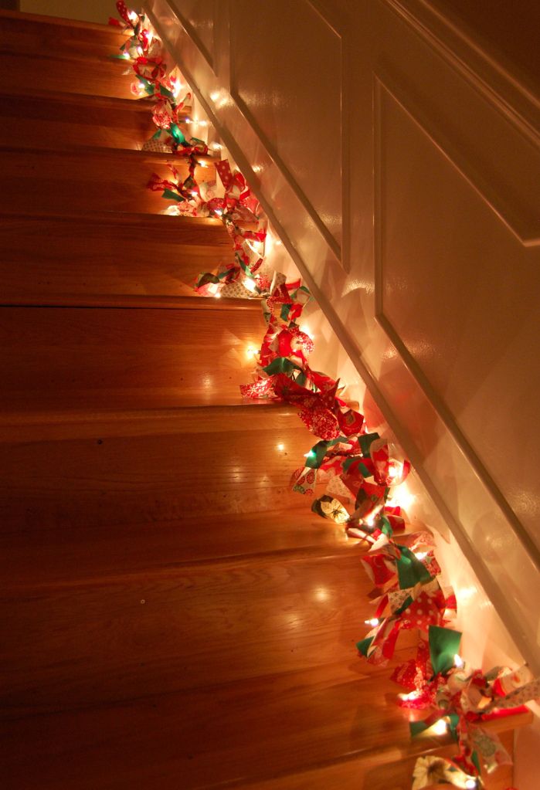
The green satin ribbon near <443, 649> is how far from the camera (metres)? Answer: Somewhere near 1.259 m.
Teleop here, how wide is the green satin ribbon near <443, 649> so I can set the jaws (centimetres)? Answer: 3.5 cm or so.
